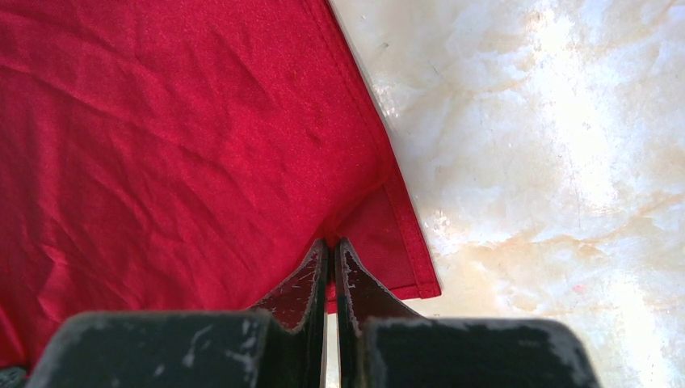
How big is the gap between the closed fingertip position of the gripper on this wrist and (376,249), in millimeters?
36

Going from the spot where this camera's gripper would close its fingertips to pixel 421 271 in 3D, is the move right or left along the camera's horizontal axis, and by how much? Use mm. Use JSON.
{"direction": "right", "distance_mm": 43}

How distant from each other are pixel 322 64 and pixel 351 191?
5.9cm

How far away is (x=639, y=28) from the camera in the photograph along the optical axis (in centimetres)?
10.8

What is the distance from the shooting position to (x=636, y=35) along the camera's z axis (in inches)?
4.31

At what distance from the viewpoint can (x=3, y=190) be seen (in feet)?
0.849

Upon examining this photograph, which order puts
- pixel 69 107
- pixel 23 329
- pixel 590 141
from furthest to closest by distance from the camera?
pixel 23 329
pixel 69 107
pixel 590 141

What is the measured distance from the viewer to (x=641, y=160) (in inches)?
4.86

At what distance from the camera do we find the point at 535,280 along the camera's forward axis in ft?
0.514

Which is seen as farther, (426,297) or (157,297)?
(157,297)

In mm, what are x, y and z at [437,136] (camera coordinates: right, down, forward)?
(39, -25, 143)

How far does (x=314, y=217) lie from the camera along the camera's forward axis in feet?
0.591

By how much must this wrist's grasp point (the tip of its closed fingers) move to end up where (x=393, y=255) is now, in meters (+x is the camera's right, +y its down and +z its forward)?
(0.030, 0.009, 0.026)

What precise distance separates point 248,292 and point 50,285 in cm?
19.7

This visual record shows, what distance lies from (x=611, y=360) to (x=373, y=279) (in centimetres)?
14.3

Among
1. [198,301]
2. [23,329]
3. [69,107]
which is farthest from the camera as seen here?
[23,329]

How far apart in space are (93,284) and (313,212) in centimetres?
20.9

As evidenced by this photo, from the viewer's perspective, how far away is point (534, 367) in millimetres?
30

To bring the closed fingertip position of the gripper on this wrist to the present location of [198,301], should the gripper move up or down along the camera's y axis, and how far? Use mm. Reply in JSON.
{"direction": "down", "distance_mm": 51}

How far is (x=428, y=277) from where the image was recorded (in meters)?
0.174

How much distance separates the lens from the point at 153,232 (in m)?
0.222

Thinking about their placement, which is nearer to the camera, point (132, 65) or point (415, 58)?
point (415, 58)

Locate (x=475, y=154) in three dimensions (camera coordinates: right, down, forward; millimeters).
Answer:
(54, -17, 142)

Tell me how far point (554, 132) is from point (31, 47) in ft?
0.877

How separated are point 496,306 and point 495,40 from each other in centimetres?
12.1

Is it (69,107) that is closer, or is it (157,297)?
(69,107)

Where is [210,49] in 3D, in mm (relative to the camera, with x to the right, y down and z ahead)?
(-60, -67, 158)
